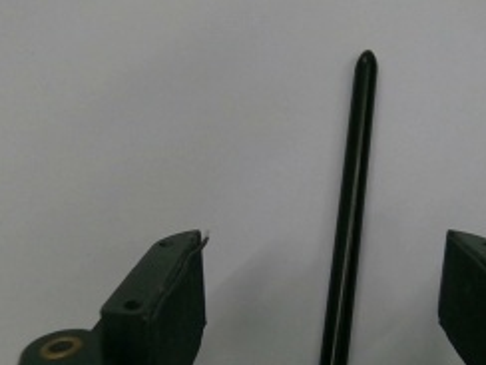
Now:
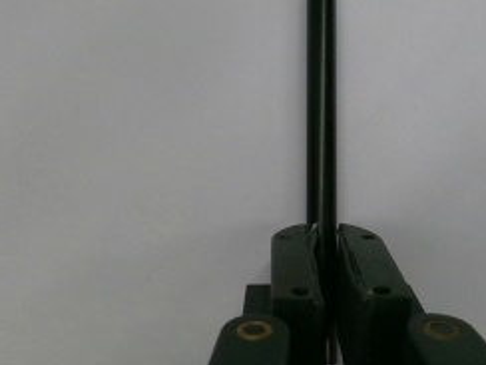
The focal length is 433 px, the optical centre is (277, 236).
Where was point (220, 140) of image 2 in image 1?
[281, 186]
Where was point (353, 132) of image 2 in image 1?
[398, 182]
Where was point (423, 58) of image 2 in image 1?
[457, 124]
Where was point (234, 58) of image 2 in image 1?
[295, 122]
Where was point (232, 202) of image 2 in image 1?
[290, 238]
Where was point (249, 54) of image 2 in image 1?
[309, 119]
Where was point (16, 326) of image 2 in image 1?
hidden
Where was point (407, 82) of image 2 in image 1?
[444, 143]
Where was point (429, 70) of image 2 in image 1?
[463, 134]
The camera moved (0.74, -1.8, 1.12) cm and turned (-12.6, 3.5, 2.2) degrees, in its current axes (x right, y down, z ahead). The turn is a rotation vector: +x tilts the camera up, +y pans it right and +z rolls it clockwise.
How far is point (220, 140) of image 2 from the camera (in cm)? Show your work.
In image 1: (281, 186)
Lens distortion: small
Corrected for the turn = (281, 186) rotated by (12.6, -3.5, -2.2) degrees = (250, 86)
Shift in y = 86 - 140 = -54 px
Pixels from centre = 86 - 236 = -150 px
Depth = (focal length * move down - pixels from centre * move ahead) / shift = (433 * (-1.8) - (-150) * 1.12) / (-54) = (-779.4 - (-168)) / (-54) = -611.4 / (-54) = 11.3 cm
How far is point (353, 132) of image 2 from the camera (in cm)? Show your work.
In image 1: (398, 182)
Lens distortion: small
Corrected for the turn = (398, 182) rotated by (12.6, -3.5, -2.2) degrees = (372, 78)
Shift in y = 78 - 132 = -54 px
Pixels from centre = 78 - 236 = -158 px
Depth = (focal length * move down - pixels from centre * move ahead) / shift = (433 * (-1.8) - (-158) * 1.12) / (-54) = (-779.4 - (-176.96)) / (-54) = -602.44 / (-54) = 11.2 cm
